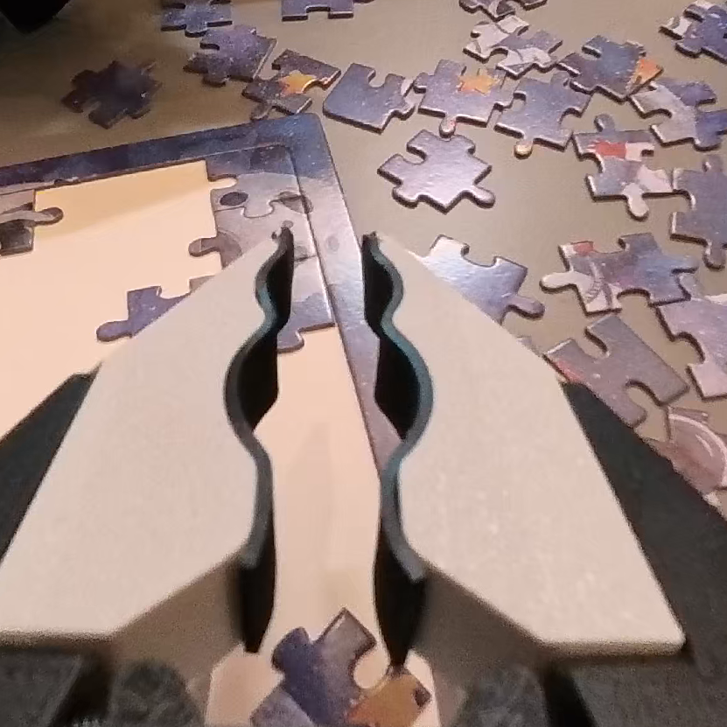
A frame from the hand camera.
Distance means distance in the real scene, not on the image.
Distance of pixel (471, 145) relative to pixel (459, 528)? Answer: 0.206 m
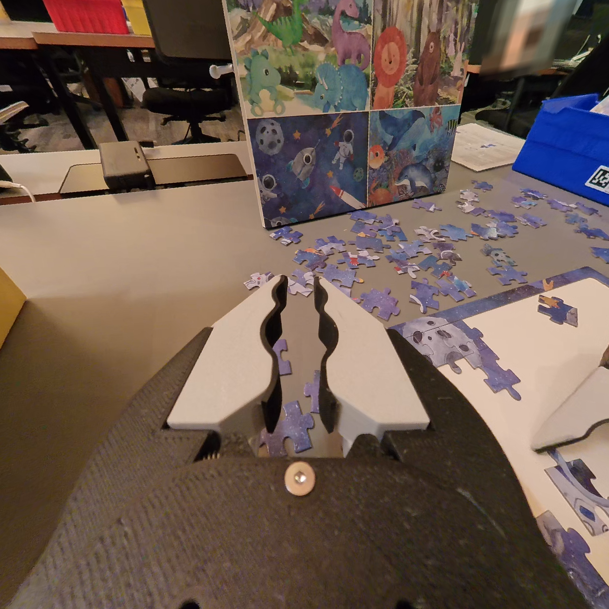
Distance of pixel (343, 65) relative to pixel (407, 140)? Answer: 0.123 m
